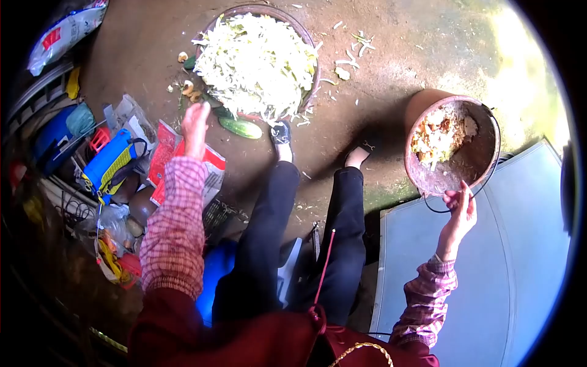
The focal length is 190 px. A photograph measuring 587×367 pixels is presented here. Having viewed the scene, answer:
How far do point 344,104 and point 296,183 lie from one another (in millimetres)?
351

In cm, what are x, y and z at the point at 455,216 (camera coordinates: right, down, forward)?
(32.2, 5.3, 25.0)

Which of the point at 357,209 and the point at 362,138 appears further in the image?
the point at 362,138

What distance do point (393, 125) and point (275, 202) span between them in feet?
1.692

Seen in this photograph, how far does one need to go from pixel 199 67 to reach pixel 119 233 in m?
1.458

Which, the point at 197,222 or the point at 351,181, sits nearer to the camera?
the point at 197,222

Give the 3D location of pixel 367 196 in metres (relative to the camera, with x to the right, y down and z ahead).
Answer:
(0.396, 0.036, 0.859)

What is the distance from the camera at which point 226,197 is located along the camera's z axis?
1244 millimetres

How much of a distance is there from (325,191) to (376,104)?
1.676 ft

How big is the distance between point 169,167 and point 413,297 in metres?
0.566

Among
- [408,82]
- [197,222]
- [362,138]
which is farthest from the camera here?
[362,138]

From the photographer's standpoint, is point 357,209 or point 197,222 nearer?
point 197,222

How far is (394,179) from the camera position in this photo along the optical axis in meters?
0.753

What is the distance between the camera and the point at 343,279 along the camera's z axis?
0.415 metres

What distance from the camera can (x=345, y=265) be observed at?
1.380 ft

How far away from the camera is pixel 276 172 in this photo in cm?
71.1

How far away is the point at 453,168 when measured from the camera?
0.448m

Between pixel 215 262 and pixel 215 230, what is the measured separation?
268 mm

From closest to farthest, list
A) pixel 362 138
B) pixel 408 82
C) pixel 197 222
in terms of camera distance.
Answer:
pixel 197 222, pixel 408 82, pixel 362 138

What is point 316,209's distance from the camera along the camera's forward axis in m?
1.070

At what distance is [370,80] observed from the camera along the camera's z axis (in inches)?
20.11

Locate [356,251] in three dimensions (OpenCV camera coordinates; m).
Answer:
(0.176, 0.160, 0.437)

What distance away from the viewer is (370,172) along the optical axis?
0.778 meters
